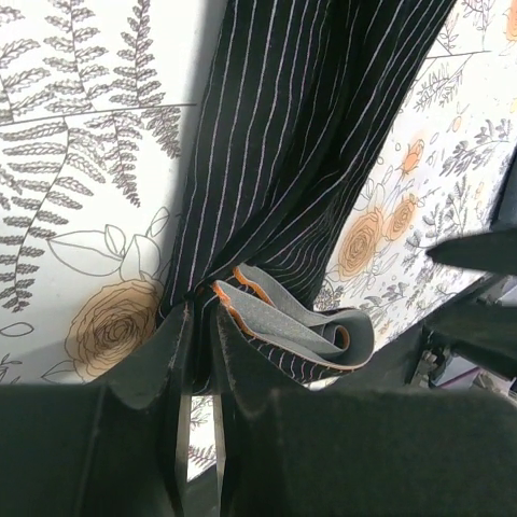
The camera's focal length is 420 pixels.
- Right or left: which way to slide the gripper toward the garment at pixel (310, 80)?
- Right.
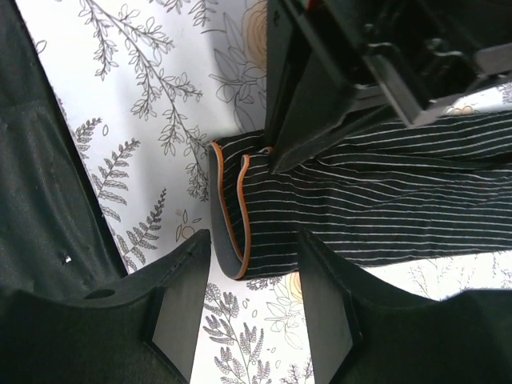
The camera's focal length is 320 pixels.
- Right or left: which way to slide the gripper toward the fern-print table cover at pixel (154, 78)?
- Left.
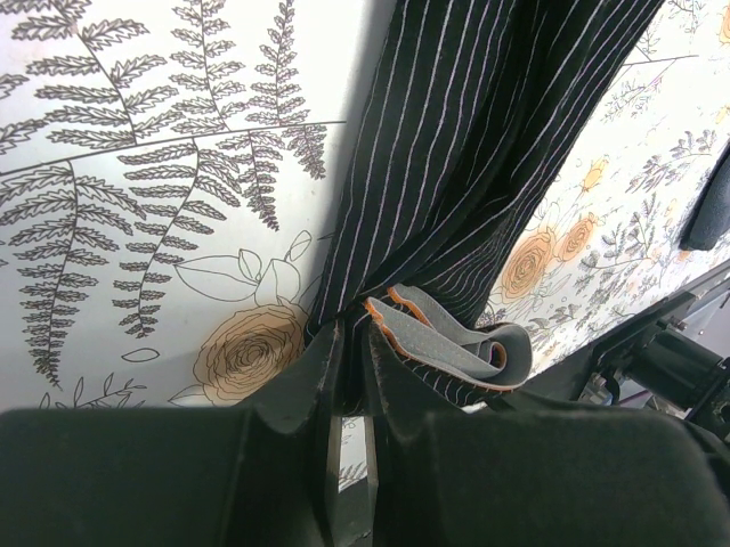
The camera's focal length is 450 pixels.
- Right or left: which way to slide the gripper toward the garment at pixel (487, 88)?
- Right.
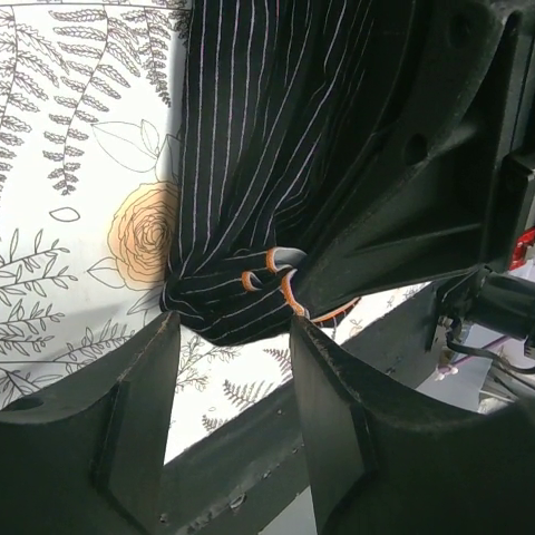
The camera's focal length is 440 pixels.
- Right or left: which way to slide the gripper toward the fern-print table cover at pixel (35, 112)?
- Left.
